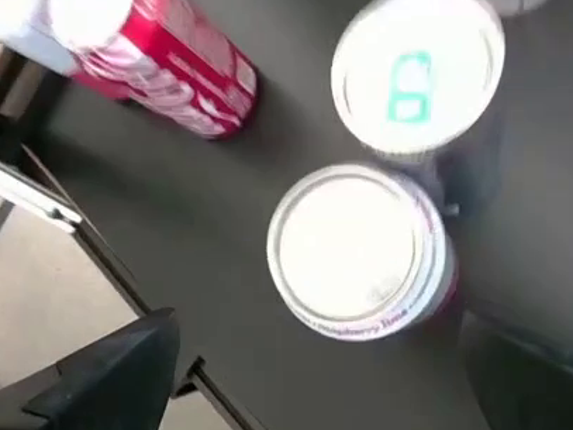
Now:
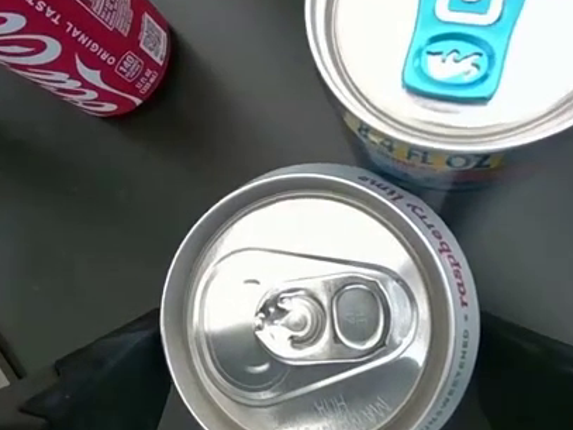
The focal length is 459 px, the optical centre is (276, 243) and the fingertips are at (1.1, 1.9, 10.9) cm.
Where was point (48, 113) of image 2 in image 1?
[173, 141]
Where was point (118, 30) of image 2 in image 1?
[224, 73]
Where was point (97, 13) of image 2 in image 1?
[212, 63]
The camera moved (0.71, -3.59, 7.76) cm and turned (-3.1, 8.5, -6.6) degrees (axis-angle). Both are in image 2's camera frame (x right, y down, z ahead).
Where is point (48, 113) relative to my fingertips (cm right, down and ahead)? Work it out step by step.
Same point in image 1: (173, 141)
Lens distortion: small
Corrected for the turn = (173, 141) rotated by (3.1, -8.5, 6.6) degrees = (111, 93)
Shift in x = 111 - 48 = 63 px
Pixels from centre = 111 - 276 = -165 px
Depth = (focal length * move right - pixels from centre * move ahead) / shift = (459 * 0.71 - (-165) * 7.76) / 63 = (325.89 - (-1280.4)) / 63 = 1606.29 / 63 = 25.5 cm
Right of the camera = (x - centre x) * depth / focal length = (48 - 276) * 25.5 / 459 = -12.7 cm
Down from the camera = (y - centre y) * depth / focal length = (113 - 243) * 25.5 / 459 = -7.2 cm
From the fingertips = (right, down, depth) - fingertips = (-12.7, -7.2, 25.5) - (1.1, 1.9, 10.9) = (-13.8, -9.1, 14.6) cm
Between the fingers? no
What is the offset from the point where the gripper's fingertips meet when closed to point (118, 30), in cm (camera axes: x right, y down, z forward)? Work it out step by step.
Same point in image 1: (224, 73)
Lens distortion: small
Corrected for the turn = (224, 73) rotated by (3.1, -8.5, 6.6) degrees = (174, 30)
Shift in x = 174 - 118 = 56 px
Pixels from centre = 174 - 276 = -102 px
Depth = (focal length * move right - pixels from centre * move ahead) / shift = (459 * 0.71 - (-102) * 7.76) / 56 = (325.89 - (-791.52)) / 56 = 1117.41 / 56 = 20.0 cm
Right of the camera = (x - centre x) * depth / focal length = (118 - 276) * 20.0 / 459 = -6.9 cm
Down from the camera = (y - centre y) * depth / focal length = (30 - 243) * 20.0 / 459 = -9.3 cm
From the fingertips = (right, down, depth) - fingertips = (-6.9, -9.3, 20.0) - (1.1, 1.9, 10.9) = (-8.0, -11.2, 9.1) cm
Between the fingers? no
